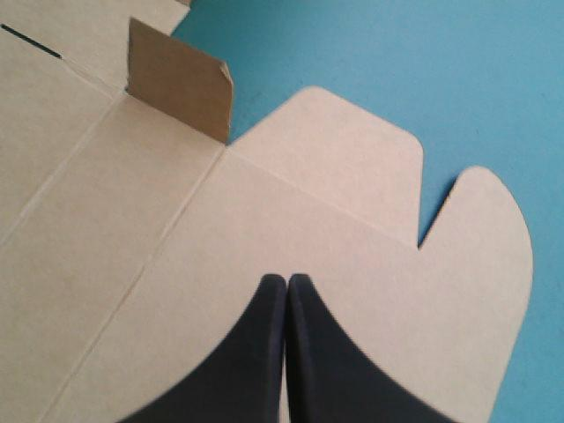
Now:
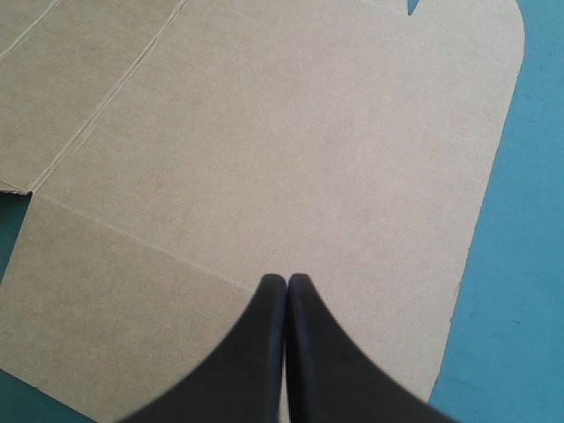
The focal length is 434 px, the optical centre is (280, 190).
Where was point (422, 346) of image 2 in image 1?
out of view
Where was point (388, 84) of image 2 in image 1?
[390, 341]
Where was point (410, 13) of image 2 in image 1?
[419, 245]
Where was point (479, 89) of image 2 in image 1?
[480, 350]
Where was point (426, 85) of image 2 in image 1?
[428, 344]
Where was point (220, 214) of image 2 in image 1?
out of view
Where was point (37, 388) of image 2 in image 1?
out of view
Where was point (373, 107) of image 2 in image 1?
hidden
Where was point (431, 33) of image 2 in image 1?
[438, 272]
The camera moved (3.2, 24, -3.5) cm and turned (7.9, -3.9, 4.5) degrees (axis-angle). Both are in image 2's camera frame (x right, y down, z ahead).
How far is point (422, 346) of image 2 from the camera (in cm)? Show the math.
Match in image 1: out of view, so can't triangulate
Depth by eye ≈ 26.3 cm
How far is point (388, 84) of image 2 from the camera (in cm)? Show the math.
Match in image 1: (390, 341)
Lens distortion: small
Corrected for the turn = (390, 341) rotated by (-7.9, 3.9, -4.5) degrees = (445, 405)
Shift in y = 405 - 84 = 321 px
Pixels from centre = 405 - 190 = 215 px
Depth = (focal length × move down - pixels from centre × move ahead) / shift = (434 × 24 - 215 × (-3.5)) / 321 = (10416 - (-752.5)) / 321 = 11168.5 / 321 = 34.8 cm
